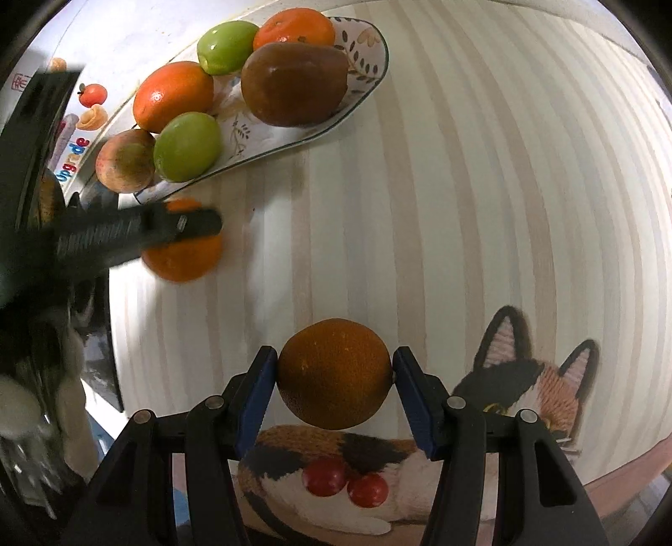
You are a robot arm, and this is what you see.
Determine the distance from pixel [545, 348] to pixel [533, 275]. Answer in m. around 0.043 m
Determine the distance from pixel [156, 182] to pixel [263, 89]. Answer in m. around 0.167 m
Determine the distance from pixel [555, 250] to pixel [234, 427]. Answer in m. around 0.174 m
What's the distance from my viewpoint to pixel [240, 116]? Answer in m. around 0.175 m
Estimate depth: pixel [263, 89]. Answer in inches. around 4.2 in
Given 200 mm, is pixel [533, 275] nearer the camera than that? yes
